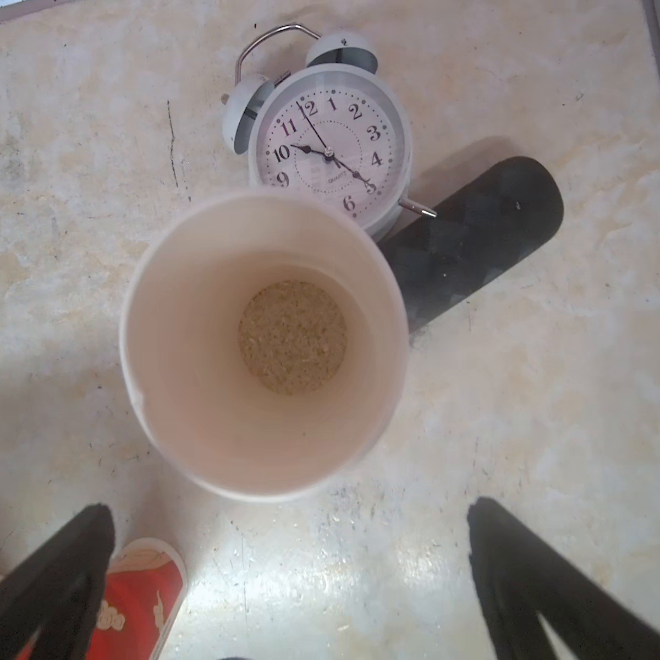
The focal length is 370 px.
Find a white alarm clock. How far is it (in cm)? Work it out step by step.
Location: (320, 127)
Edges: (248, 165), (399, 103)
Span in pixels = √((399 - 248)² + (165 - 103)²) = 163 px
True span ≈ 10.1 cm
Distance from the camera = focal length × true span / span in pixels = 370 × 10.1 / 163 = 22.9 cm
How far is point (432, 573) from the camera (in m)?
0.269
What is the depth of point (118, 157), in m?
0.301
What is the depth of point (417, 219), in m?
0.244
